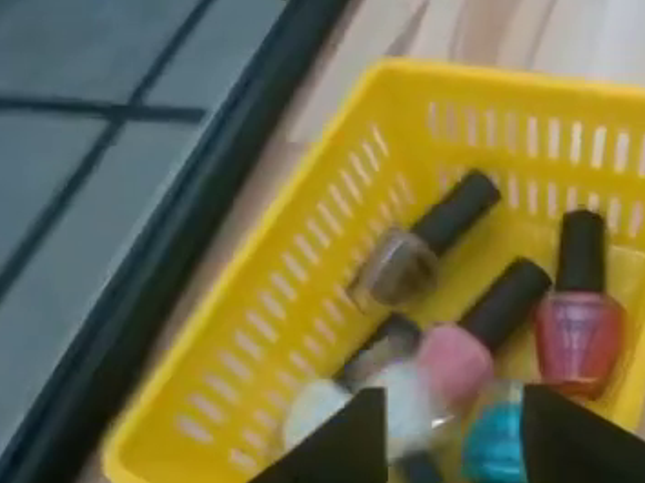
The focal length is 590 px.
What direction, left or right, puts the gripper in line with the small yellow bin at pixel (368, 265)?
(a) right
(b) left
b
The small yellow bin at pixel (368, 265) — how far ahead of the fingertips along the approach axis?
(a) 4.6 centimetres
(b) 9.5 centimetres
b
